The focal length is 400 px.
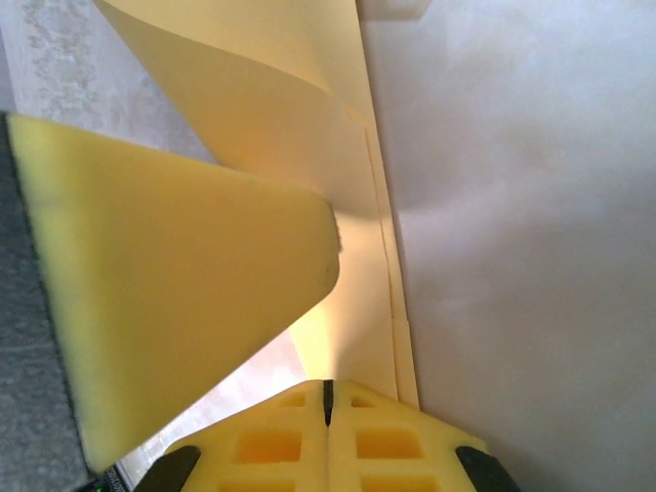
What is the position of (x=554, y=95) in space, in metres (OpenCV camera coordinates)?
(0.030, -0.020, 0.053)

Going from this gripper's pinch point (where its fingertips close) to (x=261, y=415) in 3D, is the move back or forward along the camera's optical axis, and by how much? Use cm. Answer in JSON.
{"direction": "back", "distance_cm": 1.9}

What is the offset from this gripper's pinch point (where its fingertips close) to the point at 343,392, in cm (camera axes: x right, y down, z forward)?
(0.3, -0.6, -1.0)

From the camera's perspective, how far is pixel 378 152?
75 millimetres

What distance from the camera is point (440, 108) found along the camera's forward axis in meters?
0.07

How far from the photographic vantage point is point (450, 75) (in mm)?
63

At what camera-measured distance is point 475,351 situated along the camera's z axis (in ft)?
0.22

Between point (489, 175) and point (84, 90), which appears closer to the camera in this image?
point (489, 175)

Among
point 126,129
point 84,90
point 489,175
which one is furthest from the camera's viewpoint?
point 84,90

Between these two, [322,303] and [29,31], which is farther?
[29,31]

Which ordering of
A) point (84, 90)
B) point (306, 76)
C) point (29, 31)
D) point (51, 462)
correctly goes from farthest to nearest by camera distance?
point (29, 31)
point (84, 90)
point (306, 76)
point (51, 462)

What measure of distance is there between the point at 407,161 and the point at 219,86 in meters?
0.07

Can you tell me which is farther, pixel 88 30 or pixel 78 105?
pixel 78 105

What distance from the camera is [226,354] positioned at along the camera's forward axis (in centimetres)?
5.1

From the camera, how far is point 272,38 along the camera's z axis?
0.09m

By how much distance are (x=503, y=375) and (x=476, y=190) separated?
0.03m

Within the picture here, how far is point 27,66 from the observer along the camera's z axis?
1.147 ft

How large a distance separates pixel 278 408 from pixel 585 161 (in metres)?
0.07

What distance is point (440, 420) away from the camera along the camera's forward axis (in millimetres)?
76

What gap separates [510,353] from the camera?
0.06m

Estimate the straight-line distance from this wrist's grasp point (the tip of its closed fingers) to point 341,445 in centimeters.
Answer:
2.9

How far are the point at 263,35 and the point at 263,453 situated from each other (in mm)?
90

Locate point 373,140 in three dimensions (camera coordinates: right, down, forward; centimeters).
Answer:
(0.9, -2.1, 7.6)

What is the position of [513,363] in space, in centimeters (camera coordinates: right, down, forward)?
(2.9, 1.8, 6.3)

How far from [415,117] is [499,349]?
0.04 metres

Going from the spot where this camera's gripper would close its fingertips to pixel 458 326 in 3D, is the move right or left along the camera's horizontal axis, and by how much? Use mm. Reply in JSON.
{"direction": "right", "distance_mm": 22}
